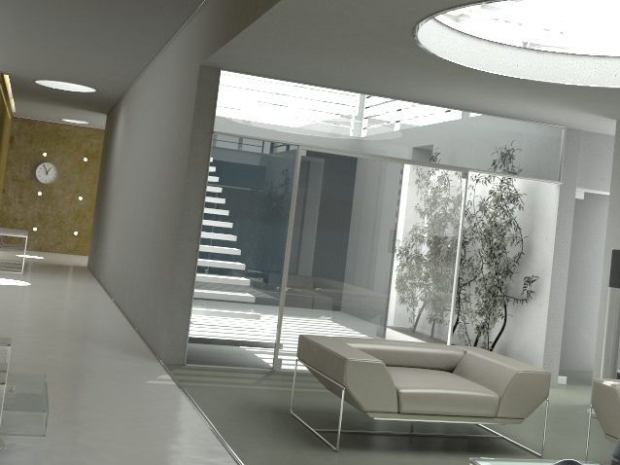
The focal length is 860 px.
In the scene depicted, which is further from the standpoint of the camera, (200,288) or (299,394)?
(200,288)

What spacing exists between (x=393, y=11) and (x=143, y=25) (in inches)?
186

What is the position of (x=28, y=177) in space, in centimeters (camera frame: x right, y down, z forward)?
(-707, -139, 2169)

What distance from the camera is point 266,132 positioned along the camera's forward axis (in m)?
7.99

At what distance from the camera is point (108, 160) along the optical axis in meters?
16.6

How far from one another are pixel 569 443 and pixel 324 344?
204cm

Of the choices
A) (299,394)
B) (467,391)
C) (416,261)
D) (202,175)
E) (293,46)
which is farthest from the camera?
(416,261)

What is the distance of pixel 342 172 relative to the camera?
8.19 m

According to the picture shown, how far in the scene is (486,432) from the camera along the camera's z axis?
643 centimetres

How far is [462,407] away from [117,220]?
8.94m

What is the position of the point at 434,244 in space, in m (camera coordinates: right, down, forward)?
(1.23, 0.12, 8.51)

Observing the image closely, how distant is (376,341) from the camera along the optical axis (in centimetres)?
629

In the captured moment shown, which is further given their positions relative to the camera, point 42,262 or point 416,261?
point 42,262

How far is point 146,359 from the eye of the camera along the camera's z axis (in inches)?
311

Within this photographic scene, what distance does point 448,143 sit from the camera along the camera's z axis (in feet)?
28.1

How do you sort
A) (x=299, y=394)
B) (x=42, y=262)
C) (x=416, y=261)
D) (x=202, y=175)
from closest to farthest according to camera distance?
(x=299, y=394) → (x=202, y=175) → (x=416, y=261) → (x=42, y=262)

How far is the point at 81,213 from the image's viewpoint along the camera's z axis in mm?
22124

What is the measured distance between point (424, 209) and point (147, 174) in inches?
148

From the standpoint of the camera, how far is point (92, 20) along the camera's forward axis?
30.2 ft

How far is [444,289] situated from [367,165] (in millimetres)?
1459

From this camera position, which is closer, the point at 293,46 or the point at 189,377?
the point at 293,46

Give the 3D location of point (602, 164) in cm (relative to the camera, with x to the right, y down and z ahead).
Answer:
(312, -72, 914)

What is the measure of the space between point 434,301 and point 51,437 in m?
4.48
